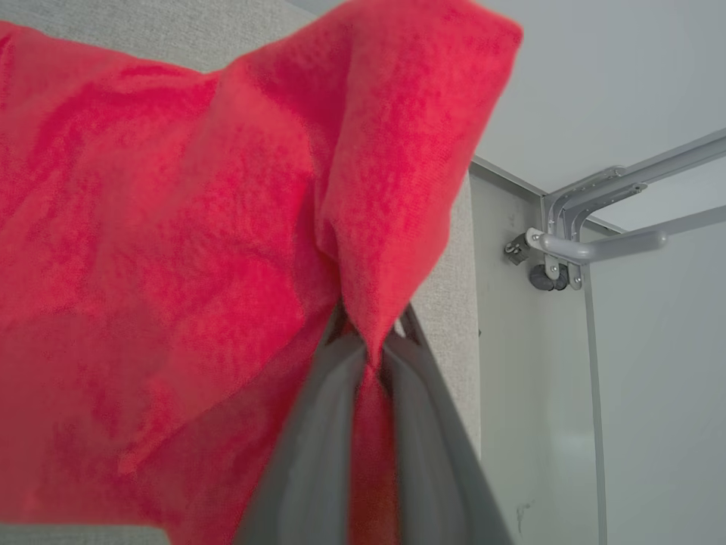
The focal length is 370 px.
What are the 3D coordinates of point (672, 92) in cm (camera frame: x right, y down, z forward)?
(51.9, -30.2, 57.7)

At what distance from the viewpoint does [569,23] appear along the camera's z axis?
1.611 ft

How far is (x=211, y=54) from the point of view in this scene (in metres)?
0.202

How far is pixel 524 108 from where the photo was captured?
2.144 ft

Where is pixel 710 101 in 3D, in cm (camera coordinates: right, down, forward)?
(59.3, -29.2, 58.1)

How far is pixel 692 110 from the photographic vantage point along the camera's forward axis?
604 millimetres

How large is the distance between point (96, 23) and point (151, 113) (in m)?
0.062

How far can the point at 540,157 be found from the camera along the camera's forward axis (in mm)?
725

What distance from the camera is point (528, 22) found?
48.8 cm

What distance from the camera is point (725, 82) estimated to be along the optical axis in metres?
0.541

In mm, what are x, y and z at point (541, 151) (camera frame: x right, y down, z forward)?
(356, -243, 719)

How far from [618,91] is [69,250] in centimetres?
76.6

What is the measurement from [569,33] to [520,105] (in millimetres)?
148

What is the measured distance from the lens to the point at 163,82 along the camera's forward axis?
0.164 meters

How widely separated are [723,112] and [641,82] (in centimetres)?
16.1

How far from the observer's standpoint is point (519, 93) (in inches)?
24.34
